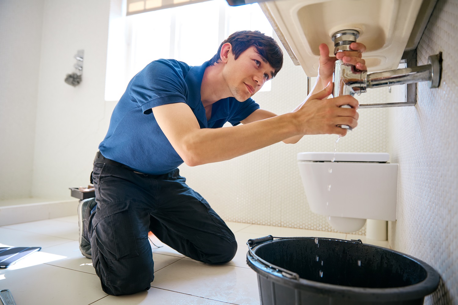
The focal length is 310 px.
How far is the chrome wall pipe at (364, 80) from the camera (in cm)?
70.6
